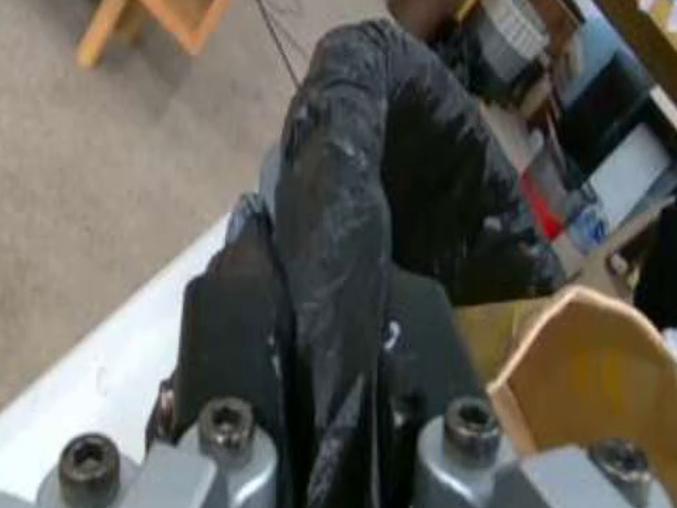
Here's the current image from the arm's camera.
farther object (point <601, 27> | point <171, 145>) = point <601, 27>
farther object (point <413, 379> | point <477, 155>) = point <477, 155>
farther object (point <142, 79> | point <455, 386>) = point <142, 79>
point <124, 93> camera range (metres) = 1.149
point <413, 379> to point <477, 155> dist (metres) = 0.126
